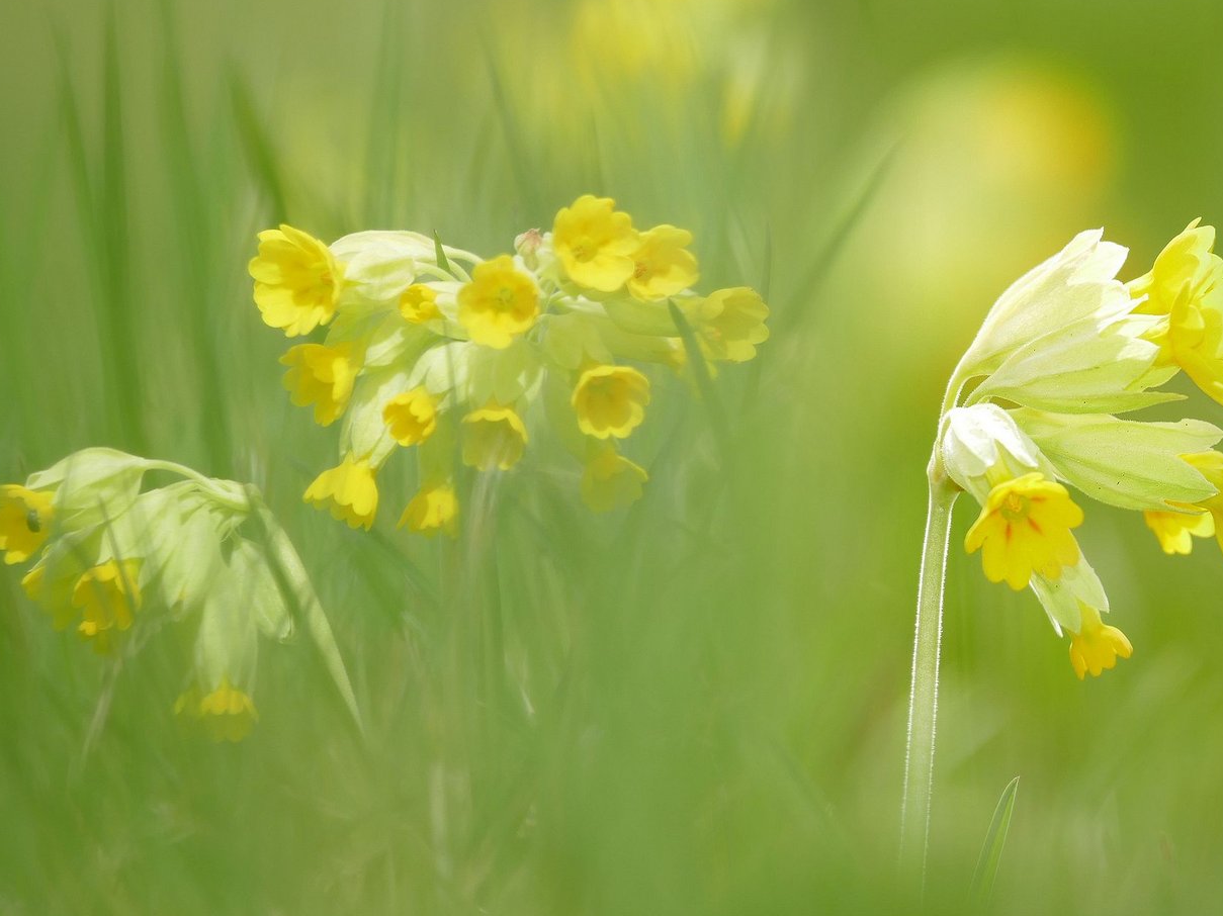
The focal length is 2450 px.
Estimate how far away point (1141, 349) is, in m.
0.24
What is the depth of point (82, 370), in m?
0.28
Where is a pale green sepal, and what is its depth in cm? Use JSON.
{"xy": [1125, 458], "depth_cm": 23.4}
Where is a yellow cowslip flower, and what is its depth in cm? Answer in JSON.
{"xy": [1201, 316], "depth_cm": 23.1}
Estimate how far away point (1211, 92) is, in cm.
26.0
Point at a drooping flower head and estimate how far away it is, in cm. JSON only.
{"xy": [505, 356], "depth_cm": 25.7}
